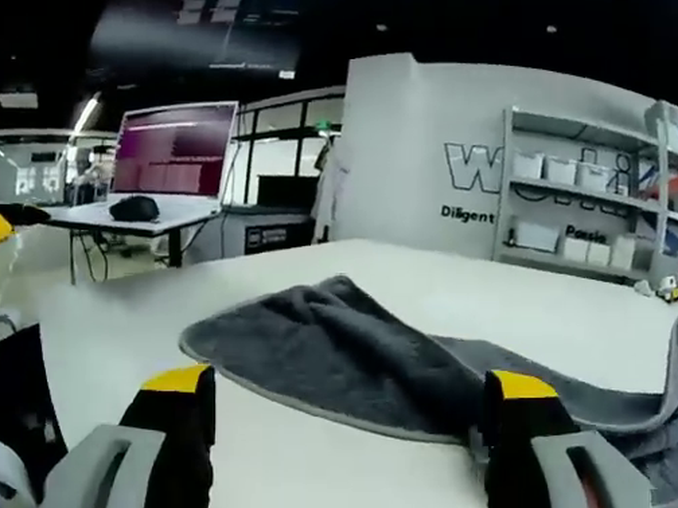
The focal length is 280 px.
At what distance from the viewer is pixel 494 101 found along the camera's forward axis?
226.7cm

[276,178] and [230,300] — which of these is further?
[276,178]

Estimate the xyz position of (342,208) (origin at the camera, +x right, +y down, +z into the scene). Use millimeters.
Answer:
(36, -476, 2997)

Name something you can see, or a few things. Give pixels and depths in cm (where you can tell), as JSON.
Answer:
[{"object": "towel", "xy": [341, 352], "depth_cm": 29.2}, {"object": "table", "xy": [341, 500]}]

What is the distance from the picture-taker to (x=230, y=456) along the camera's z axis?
0.15 meters

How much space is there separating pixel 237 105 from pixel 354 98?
2.65 metres

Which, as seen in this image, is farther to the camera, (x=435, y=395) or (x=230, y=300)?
(x=230, y=300)

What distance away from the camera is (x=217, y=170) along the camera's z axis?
1.824 feet

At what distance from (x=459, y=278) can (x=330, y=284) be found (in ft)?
1.37

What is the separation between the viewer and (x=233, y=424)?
0.18 metres

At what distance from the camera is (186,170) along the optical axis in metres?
0.55

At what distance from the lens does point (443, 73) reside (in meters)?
2.47

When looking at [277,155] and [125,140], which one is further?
[277,155]

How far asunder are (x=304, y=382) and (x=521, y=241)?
7.955 feet

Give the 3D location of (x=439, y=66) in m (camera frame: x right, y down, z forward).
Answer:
(1.088, -2.036, 2.471)

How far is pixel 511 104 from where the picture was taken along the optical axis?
2.18 metres

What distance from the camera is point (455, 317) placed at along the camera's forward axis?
44.5 cm

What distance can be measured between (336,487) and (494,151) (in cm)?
292.8
